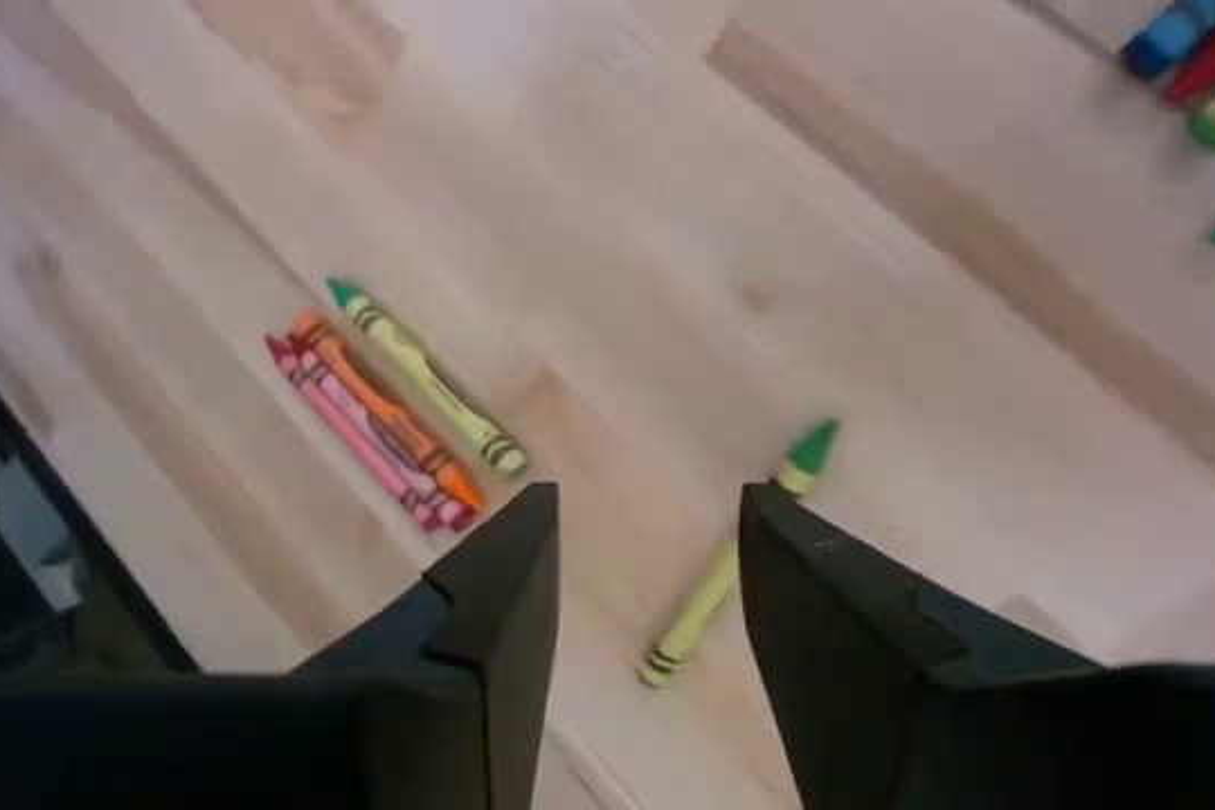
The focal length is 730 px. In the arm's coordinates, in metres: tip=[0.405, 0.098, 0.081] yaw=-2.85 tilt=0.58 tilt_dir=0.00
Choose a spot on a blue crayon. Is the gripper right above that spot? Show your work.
Blue crayon: pixel (1162, 46)
Spot straight below the gripper: (815, 420)
Error right in the picture: about 0.057 m
Error up in the picture: about 0.076 m
Picture right, in the arm's axes = (cos(yaw), sin(yaw)) = (cos(-2.85), sin(-2.85)) = (-0.958, -0.287)
Picture up, in the arm's axes = (-sin(yaw), cos(yaw)) = (0.287, -0.958)
Move = error right * picture right + error up * picture up = 0.057 * (-0.958, -0.287) + 0.076 * (0.287, -0.958) = (-0.033, -0.089) m
Target = tip + move = (0.405, 0.098) + (-0.033, -0.089) = (0.372, 0.009) m
Length of the move = sqrt((-0.033)^2 + (-0.089)^2) = 0.095 m
Lined up (within 0.02 m)? 0.095 >= 0.02, so no
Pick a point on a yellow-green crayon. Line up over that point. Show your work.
Yellow-green crayon: pixel (381, 327)
Spot straight below the gripper: (815, 420)
Error right in the picture: about -0.134 m
Error up in the picture: about 0.016 m
Picture right, in the arm's axes = (cos(yaw), sin(yaw)) = (cos(-2.85), sin(-2.85)) = (-0.958, -0.287)
Picture up, in the arm's axes = (-sin(yaw), cos(yaw)) = (0.287, -0.958)
Move = error right * picture right + error up * picture up = -0.134 * (-0.958, -0.287) + 0.016 * (0.287, -0.958) = (0.133, 0.023) m
Target = tip + move = (0.405, 0.098) + (0.133, 0.023) = (0.538, 0.121) m
Length of the move = sqrt(0.133^2 + 0.023^2) = 0.135 m
Already lined up (within 0.02 m)? 0.135 >= 0.02, so no
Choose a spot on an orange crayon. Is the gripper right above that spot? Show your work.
Orange crayon: pixel (316, 334)
Spot straight below the gripper: (815, 420)
Error right in the picture: about -0.163 m
Error up in the picture: about 0.012 m
Picture right, in the arm's axes = (cos(yaw), sin(yaw)) = (cos(-2.85), sin(-2.85)) = (-0.958, -0.287)
Picture up, in the arm's axes = (-sin(yaw), cos(yaw)) = (0.287, -0.958)
Move = error right * picture right + error up * picture up = -0.163 * (-0.958, -0.287) + 0.012 * (0.287, -0.958) = (0.160, 0.035) m
Target = tip + move = (0.405, 0.098) + (0.160, 0.035) = (0.565, 0.133) m
Length of the move = sqrt(0.160^2 + 0.035^2) = 0.164 m
Lined up (within 0.02 m)? 0.164 >= 0.02, so no
